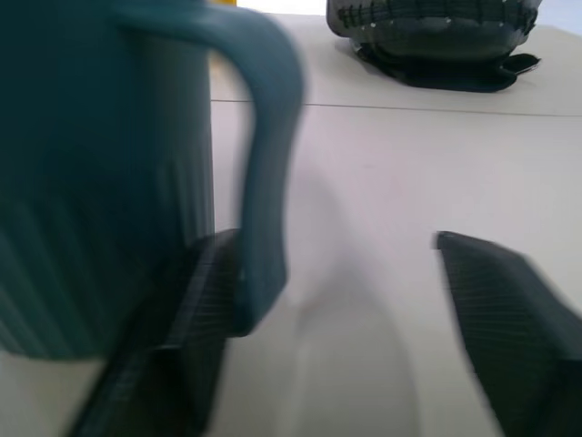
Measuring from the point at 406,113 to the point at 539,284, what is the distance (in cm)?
23.2

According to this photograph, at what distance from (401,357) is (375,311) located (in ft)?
0.055

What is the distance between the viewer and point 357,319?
4.53 inches

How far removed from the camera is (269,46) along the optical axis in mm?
74

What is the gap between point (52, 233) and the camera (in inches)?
2.88

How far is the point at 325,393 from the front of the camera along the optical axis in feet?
0.315

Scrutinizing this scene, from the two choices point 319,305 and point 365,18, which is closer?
point 319,305

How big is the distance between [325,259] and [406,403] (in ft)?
0.180

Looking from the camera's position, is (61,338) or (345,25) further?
(345,25)

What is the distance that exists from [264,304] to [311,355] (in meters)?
0.021

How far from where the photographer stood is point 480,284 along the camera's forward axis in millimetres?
77

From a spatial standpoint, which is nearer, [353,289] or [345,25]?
[353,289]

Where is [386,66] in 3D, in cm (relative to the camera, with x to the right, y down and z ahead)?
(8.8, -13.4, 31.5)

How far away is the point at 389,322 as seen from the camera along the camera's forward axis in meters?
0.114

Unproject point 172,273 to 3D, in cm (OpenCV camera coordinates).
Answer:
(-2.2, 1.1, 7.0)

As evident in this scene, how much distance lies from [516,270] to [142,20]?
82 mm

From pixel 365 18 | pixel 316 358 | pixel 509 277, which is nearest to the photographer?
pixel 509 277

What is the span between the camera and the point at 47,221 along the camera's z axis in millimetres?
72

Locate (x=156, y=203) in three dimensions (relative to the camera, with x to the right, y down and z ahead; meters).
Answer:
(-0.027, -0.003, 0.075)

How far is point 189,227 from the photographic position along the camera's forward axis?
0.082m

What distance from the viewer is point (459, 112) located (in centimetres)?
28.2

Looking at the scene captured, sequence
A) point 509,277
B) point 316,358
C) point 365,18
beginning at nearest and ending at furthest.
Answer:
point 509,277
point 316,358
point 365,18
